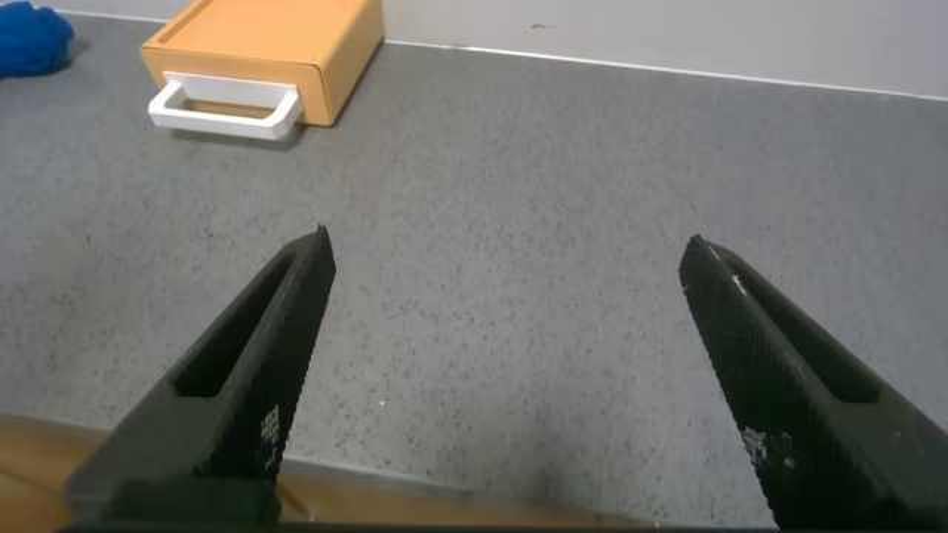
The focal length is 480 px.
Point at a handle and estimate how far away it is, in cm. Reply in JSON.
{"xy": [188, 86], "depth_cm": 51.6}
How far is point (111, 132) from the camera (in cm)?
52.8
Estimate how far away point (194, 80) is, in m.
0.509
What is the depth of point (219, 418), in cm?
7.0
